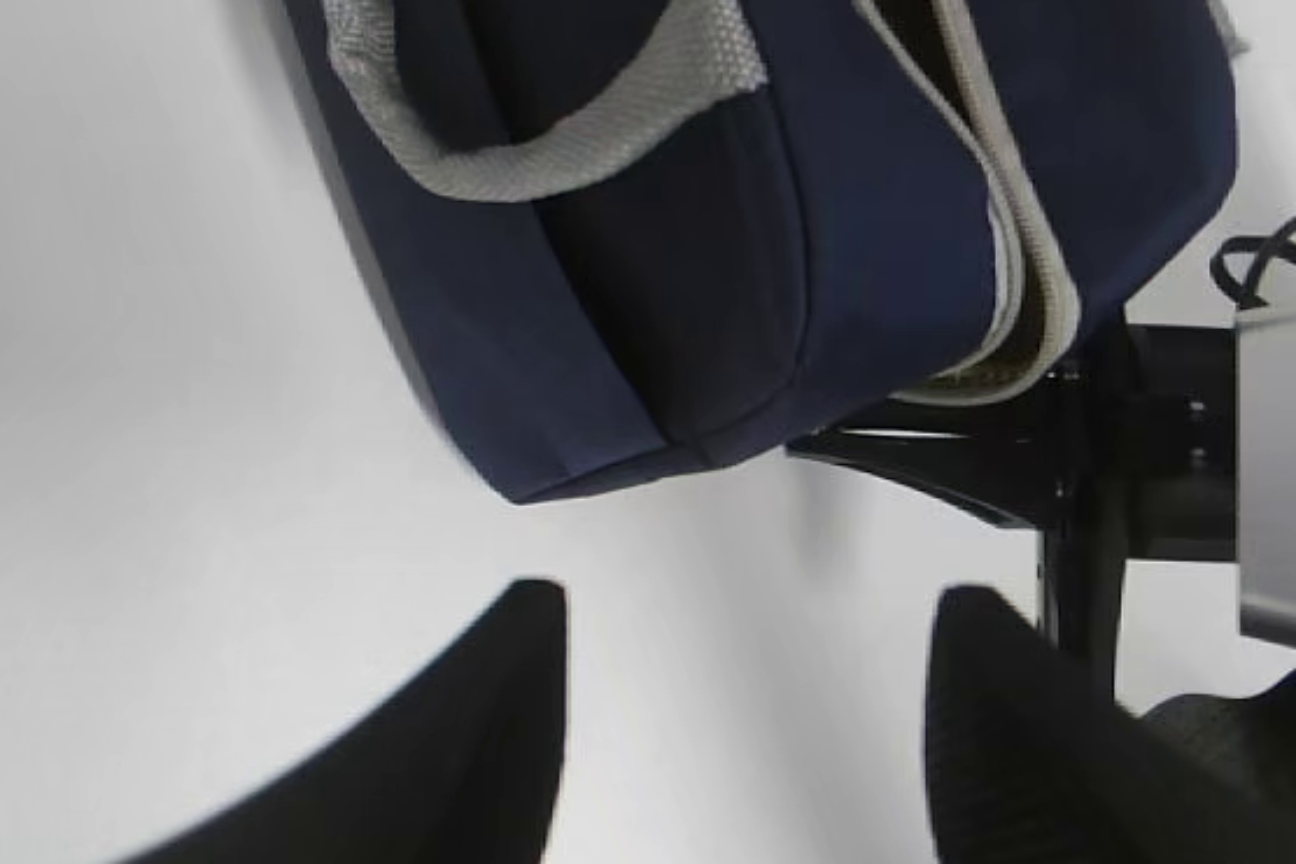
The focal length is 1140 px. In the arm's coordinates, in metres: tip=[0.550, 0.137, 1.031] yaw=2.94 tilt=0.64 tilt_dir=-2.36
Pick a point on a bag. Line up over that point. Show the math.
Bag: at (691, 217)
Spot straight below the gripper: (427, 603)
Gap right in the image ~ 0.021 m
Gap up in the image ~ 0.077 m
Image right, in the arm's axes = (cos(yaw), sin(yaw)) = (cos(2.94), sin(2.94)) = (-0.980, 0.200)
Image up, in the arm's axes = (-sin(yaw), cos(yaw)) = (-0.200, -0.980)
Move = gap right * image right + gap up * image up = 0.021 * (-0.980, 0.200) + 0.077 * (-0.200, -0.980) = (-0.036, -0.071) m
Goal = tip + move = (0.550, 0.137) + (-0.036, -0.071) = (0.514, 0.066) m
Distance to move = sqrt((-0.036)**2 + (-0.071)**2) = 0.080 m
Already lined up (within 0.02 m)? 0.080 >= 0.02, so no
